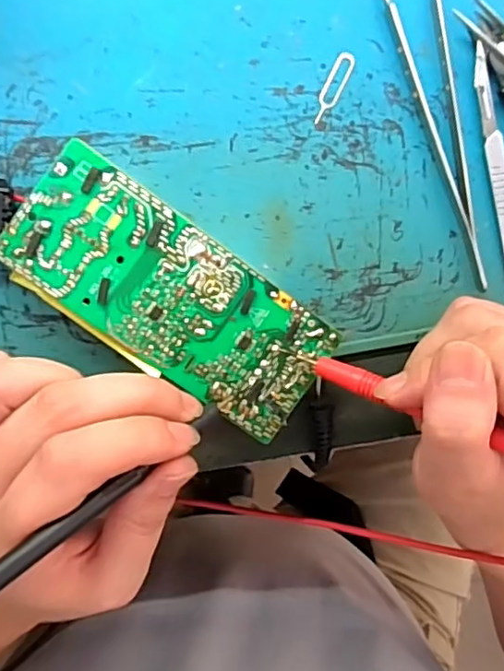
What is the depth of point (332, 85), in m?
0.259
